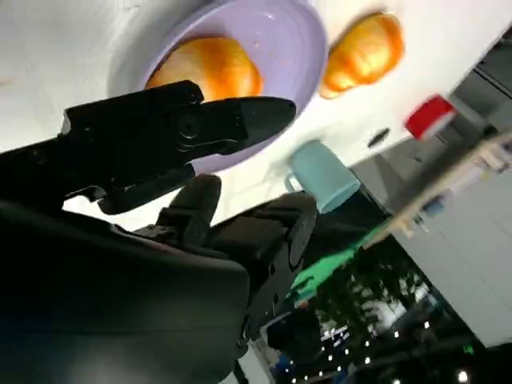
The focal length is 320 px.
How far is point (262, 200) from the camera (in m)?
0.59
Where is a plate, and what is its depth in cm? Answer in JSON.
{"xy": [296, 48], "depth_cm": 28.9}
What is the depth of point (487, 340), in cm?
210.1
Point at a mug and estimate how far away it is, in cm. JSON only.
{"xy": [324, 177], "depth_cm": 46.6}
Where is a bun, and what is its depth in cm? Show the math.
Pixel: (209, 76)
Edge pixels: (152, 74), (253, 64)
Size in pixels = √((253 − 152)² + (74 − 64)²) = 101 px
Actual size ≈ 7.6 cm
Depth = focal length × actual size ÷ size in pixels = 320 × 7.6 ÷ 101 = 24.1 cm
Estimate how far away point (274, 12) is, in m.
0.24
